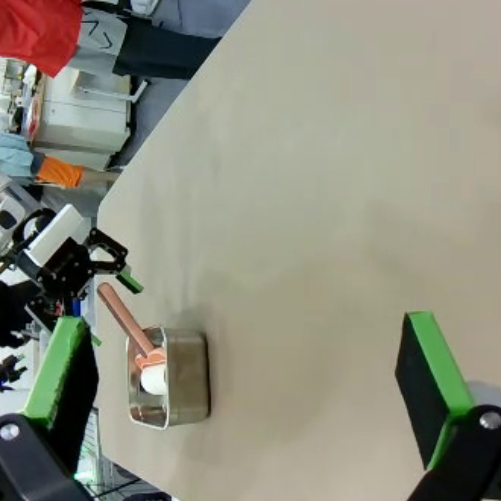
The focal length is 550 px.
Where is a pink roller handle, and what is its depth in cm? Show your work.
Pixel: (105, 290)
Edges: (100, 284), (148, 351)
Apparent size = √((148 − 100)² + (351 − 284)²) = 82 px
True size ≈ 10.5 cm
Distance from the camera = focal length × true size / apparent size = 550 × 10.5 / 82 = 70.4 cm
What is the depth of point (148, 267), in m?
0.88
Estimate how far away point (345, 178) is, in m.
0.43
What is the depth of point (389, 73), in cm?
39.3
